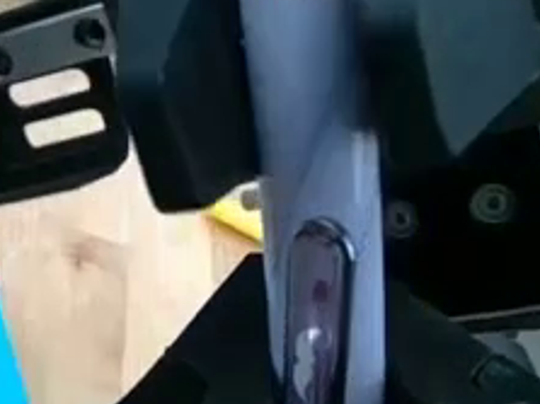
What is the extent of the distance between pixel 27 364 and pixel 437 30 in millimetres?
287

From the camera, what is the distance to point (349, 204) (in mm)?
68

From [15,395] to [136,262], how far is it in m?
0.111

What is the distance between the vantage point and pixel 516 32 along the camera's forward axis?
0.282 feet

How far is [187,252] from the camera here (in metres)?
0.415

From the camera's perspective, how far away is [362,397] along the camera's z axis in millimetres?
73

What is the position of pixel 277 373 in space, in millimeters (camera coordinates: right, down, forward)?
(0, 15, 73)

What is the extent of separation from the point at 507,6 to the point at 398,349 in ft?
0.121

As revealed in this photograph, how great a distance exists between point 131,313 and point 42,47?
23.6cm

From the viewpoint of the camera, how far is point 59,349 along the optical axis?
330mm

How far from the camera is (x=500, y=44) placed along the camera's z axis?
3.13 inches

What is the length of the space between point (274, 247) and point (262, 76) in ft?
0.050

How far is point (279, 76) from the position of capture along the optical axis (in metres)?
0.066

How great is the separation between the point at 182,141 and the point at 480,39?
32 mm

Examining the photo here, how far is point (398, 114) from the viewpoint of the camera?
65 millimetres

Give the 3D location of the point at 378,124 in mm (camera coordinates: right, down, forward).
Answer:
(9, -7, 67)

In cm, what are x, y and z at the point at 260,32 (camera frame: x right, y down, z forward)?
(-0.1, -1.4, 6.6)

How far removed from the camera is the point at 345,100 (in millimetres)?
67

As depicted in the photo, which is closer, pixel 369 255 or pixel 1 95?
pixel 369 255

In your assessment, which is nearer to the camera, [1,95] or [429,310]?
[429,310]
